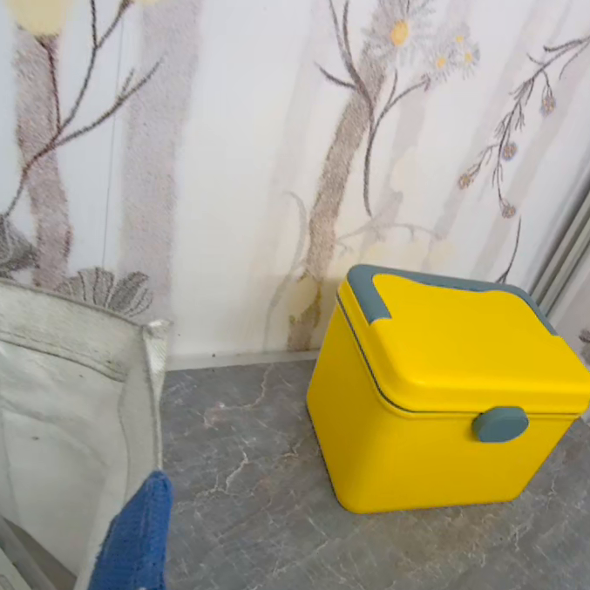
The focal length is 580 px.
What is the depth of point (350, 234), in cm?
62.1
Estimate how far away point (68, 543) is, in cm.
32.7
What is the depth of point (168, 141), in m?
0.465
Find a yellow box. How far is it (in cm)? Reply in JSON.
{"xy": [450, 389], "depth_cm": 43.0}
